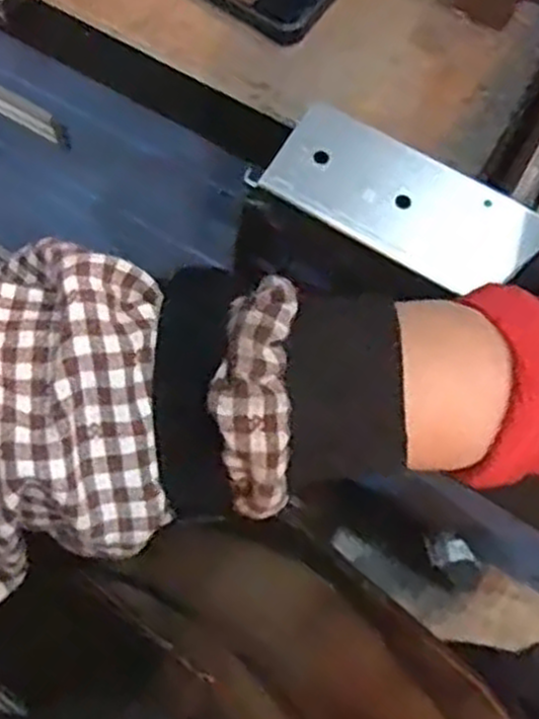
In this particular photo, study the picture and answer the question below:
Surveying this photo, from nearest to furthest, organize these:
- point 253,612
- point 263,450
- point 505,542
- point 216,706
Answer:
point 263,450 → point 216,706 → point 253,612 → point 505,542

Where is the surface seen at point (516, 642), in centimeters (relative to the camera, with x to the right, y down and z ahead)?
(30.8, 35.7, 108.4)

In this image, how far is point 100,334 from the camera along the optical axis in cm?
22.7

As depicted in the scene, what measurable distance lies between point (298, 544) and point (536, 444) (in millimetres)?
398

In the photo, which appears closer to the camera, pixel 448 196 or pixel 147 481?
pixel 147 481

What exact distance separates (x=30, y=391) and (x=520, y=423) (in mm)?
141

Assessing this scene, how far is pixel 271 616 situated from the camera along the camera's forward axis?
0.556 m

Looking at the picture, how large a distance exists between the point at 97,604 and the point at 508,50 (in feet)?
1.265

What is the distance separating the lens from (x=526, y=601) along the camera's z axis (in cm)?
110.3

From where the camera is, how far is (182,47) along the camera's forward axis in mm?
414

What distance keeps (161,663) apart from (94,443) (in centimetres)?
28.1

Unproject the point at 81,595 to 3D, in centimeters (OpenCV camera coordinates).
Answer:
(-11.2, 13.9, 47.2)

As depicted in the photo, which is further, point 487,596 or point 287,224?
point 487,596

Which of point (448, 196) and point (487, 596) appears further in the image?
point (487, 596)

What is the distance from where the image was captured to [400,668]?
592 mm

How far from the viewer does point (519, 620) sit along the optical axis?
109.4cm

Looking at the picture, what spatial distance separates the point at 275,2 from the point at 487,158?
137 mm

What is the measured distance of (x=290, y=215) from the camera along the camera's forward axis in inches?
12.32

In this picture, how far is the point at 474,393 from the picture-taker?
0.789 ft

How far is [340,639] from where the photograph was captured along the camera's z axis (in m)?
0.574

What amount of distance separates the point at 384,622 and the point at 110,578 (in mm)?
231

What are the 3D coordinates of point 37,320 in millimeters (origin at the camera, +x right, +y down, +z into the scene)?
(-72, -12, 240)

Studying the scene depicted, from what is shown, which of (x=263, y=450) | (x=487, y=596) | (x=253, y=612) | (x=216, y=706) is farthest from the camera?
(x=487, y=596)
